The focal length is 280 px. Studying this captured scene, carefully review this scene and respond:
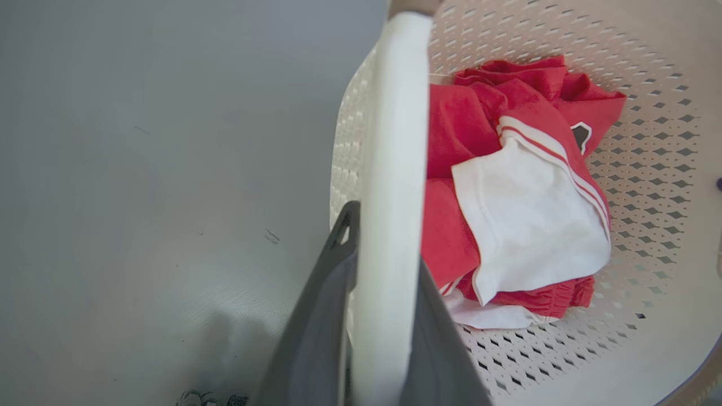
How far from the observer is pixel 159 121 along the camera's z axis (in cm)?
26.5

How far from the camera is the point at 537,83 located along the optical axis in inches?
7.42

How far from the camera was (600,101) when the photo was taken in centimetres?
20.0

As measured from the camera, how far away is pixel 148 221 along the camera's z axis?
0.944 feet

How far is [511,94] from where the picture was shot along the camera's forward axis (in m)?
0.18
